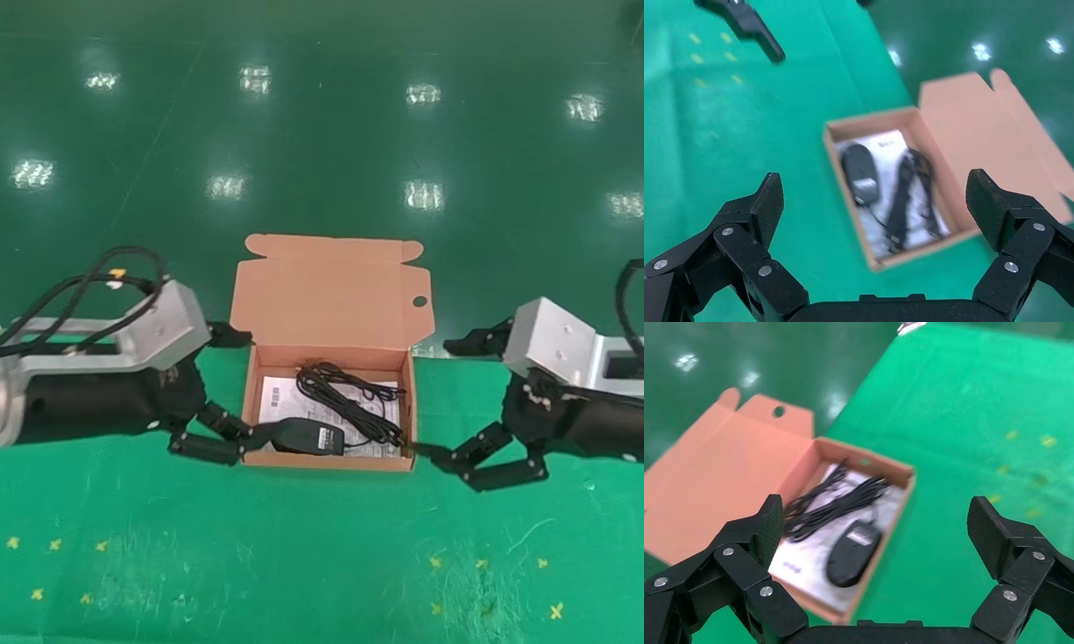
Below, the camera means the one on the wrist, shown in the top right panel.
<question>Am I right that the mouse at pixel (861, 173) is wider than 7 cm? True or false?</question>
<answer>False</answer>
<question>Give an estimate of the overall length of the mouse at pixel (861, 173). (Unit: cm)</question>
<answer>10.4 cm</answer>
